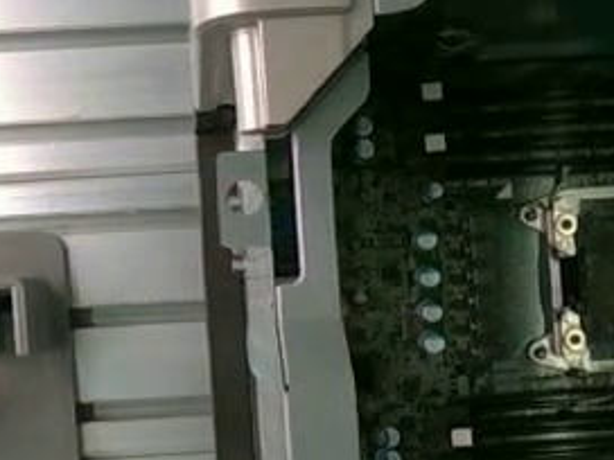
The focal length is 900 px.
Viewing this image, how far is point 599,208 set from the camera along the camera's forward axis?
37.6cm

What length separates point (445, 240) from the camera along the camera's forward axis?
0.37 metres

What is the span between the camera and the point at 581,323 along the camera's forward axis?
0.37m

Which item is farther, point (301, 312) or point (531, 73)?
point (531, 73)

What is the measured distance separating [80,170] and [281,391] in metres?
0.19

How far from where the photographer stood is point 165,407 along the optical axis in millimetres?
372

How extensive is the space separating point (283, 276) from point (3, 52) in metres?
0.21

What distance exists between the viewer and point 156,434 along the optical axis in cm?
37.0

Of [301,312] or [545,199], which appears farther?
[545,199]

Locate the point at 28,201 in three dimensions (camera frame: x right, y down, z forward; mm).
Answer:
(-118, -12, 370)

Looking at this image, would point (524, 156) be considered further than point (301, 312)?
Yes

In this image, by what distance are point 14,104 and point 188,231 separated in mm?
91

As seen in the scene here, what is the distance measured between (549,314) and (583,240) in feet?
0.11

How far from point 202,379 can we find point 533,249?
0.15 metres

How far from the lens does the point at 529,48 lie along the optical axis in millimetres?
367

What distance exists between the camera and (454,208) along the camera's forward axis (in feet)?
1.22

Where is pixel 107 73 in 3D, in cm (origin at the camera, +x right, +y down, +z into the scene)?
(-8.5, -6.7, 37.7)

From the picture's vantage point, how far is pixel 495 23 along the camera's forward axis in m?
0.31

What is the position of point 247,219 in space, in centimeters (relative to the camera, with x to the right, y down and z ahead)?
(-1.5, -0.2, 22.6)

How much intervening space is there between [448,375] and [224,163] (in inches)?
6.96

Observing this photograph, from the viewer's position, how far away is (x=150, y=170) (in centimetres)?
37.7
